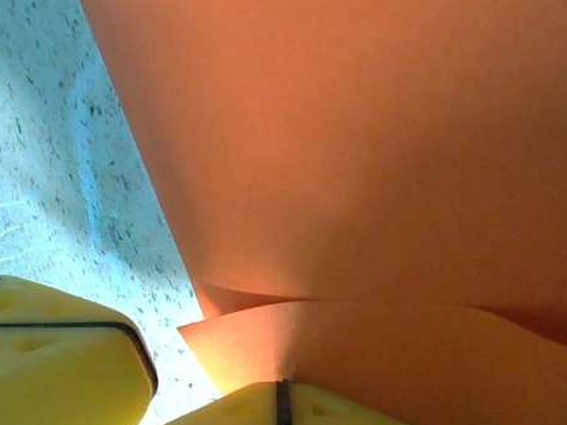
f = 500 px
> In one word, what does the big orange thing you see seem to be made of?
Paper
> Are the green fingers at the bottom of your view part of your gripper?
Yes, but they're yellow, not green.
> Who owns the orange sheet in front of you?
I can't tell from the photo who owns it.
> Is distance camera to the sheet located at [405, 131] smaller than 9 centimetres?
Yes
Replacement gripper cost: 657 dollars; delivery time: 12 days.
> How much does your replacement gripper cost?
657 dollars
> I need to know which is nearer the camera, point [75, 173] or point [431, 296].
Point [431, 296]
